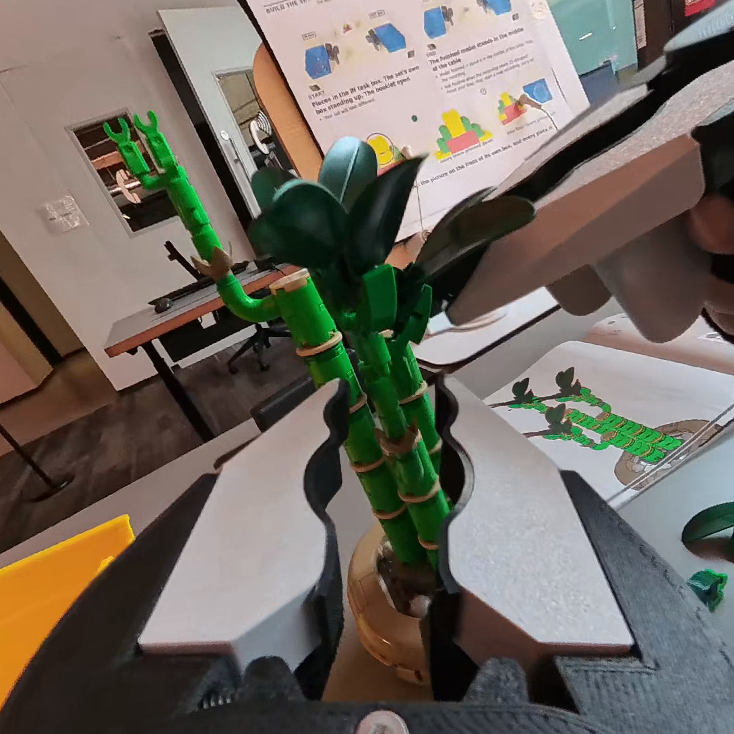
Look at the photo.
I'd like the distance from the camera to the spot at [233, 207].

438.3 centimeters

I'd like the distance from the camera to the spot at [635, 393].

33.1 centimeters

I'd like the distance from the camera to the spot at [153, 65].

401.6 centimeters

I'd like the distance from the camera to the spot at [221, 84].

411.1 centimeters

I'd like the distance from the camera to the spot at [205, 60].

401.9 centimeters

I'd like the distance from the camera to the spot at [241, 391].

316.1 centimeters

